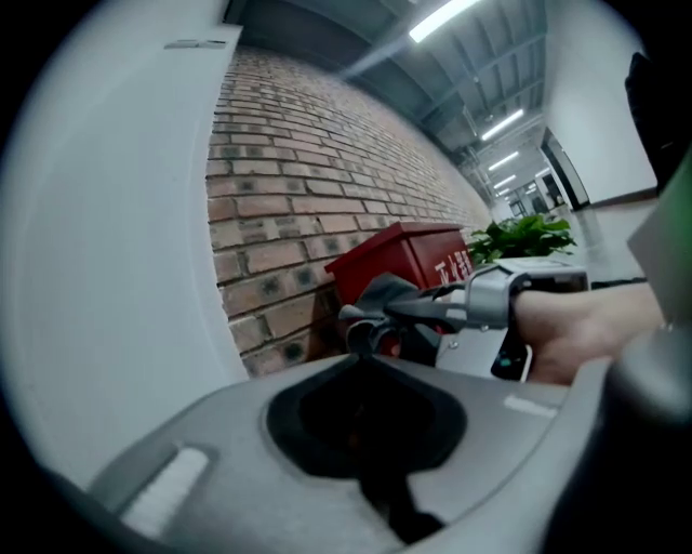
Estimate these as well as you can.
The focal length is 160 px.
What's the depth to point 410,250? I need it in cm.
20.8 cm
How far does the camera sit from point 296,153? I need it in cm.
40.4 cm
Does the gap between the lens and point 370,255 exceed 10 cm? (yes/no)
Yes
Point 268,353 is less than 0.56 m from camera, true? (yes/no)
Yes
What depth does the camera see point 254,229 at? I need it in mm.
288 mm
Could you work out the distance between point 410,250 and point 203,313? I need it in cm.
31.8 cm
